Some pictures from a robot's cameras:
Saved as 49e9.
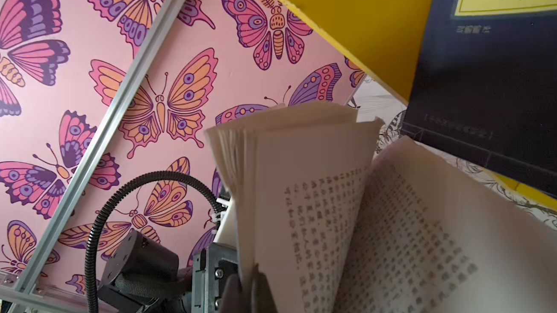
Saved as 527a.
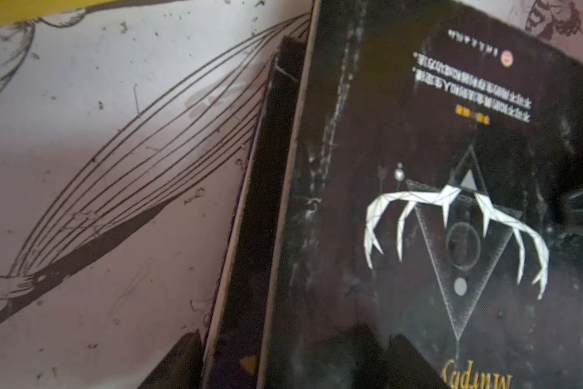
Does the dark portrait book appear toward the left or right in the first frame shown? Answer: right
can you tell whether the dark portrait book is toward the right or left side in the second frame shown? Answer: right
